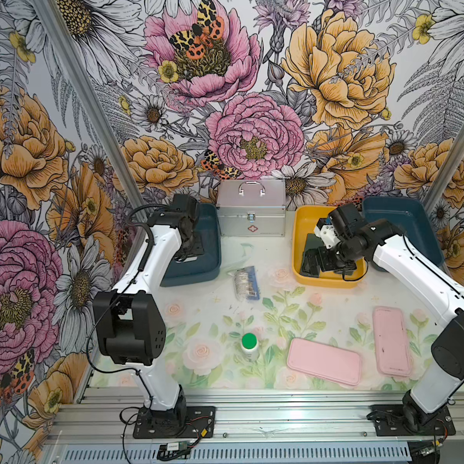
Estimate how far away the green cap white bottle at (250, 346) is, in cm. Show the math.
Real size: about 8.4 cm
Endpoints: (250, 332), (250, 361)
Size in the image = 361 - 332 = 29 px
Focal length: about 290 px
Depth = focal length * real size / size in the image = 290 * 8.4 / 29 = 84.0 cm
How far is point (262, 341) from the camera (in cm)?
89.5
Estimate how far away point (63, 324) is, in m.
0.794
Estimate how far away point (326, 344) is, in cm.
88.2
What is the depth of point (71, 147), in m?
0.829
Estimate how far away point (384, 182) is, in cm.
116.8
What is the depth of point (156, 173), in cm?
112.4
